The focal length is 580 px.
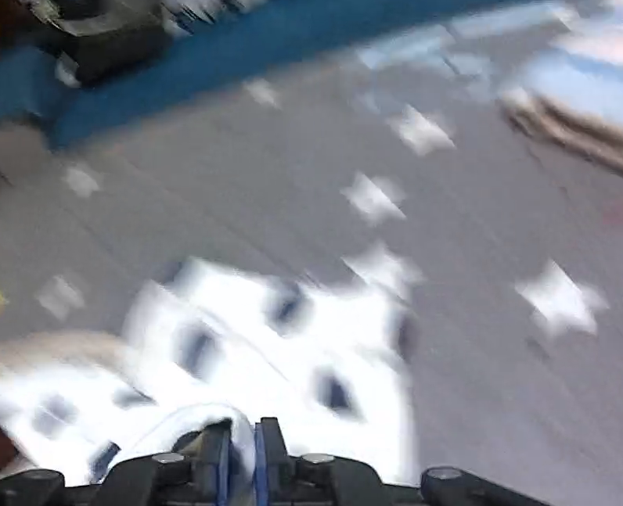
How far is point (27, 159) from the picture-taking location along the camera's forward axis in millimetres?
1315

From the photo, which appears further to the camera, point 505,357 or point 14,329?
point 14,329

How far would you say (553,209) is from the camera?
0.224m

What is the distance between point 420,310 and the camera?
213 millimetres

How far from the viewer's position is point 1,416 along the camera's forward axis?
24.5 cm

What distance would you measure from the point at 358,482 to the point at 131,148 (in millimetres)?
355

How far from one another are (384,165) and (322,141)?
4.8 cm

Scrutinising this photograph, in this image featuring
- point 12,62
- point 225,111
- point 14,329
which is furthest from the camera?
point 12,62

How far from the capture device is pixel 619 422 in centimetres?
15.5

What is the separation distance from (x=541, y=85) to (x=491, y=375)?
0.144 metres

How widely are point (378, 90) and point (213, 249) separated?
5.49 inches

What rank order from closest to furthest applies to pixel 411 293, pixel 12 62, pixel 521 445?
pixel 521 445 → pixel 411 293 → pixel 12 62

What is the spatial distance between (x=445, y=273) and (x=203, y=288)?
103mm

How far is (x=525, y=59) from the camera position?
0.308 metres

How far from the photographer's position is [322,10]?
1310 mm

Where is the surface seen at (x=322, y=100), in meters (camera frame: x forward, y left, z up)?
(0.348, -0.008, 0.093)

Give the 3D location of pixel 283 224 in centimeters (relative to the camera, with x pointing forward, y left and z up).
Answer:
(27.5, 1.3, 1.3)

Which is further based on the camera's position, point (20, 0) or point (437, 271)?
point (20, 0)

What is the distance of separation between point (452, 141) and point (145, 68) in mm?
1280

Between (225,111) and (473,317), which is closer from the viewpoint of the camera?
(473,317)

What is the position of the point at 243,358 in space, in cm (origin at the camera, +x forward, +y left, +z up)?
(21.6, 2.6, -4.0)

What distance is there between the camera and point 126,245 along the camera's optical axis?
309mm

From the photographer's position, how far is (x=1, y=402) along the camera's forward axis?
0.829 feet
